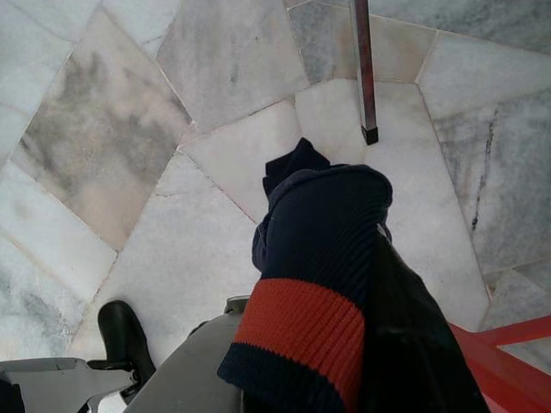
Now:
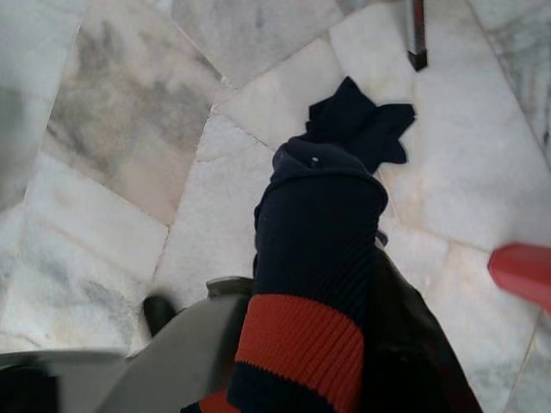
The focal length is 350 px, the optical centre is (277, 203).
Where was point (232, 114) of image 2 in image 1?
[196, 156]
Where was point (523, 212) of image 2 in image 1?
[448, 289]
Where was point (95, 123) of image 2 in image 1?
[67, 143]
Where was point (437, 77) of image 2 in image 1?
[386, 152]
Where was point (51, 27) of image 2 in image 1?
[44, 50]
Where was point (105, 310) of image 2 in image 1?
[40, 324]
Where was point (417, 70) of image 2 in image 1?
[368, 143]
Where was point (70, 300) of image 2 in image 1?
[7, 310]
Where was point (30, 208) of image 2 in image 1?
out of view
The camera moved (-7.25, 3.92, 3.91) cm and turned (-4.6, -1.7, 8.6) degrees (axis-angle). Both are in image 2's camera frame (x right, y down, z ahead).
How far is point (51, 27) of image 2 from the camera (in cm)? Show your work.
Match in image 1: (44, 50)
Lens distortion: small
Corrected for the turn = (44, 50) rotated by (4.6, 1.7, -8.6) degrees = (28, 56)
Parallax in y = 56 - 27 = 29 px
Pixels from centre = 56 - 203 = -147 px
Depth = (focal length * move down - pixels from centre * move ahead) / parallax = (350 * 3.92 - (-147) * 3.91) / 29 = (1372 - (-574.77)) / 29 = 1946.77 / 29 = 67.1 cm
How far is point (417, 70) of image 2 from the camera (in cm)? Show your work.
Match in image 1: (368, 143)
Lens distortion: small
Corrected for the turn = (368, 143) rotated by (4.6, 1.7, -8.6) degrees = (369, 99)
Parallax in x = 369 - 417 = -48 px
Pixels from centre = 369 - 277 = 92 px
Depth = (focal length * move right - pixels from centre * move ahead) / parallax = (350 * (-7.25) - 92 * 3.91) / (-48) = (-2537.5 - 359.72) / (-48) = -2897.22 / (-48) = 60.4 cm
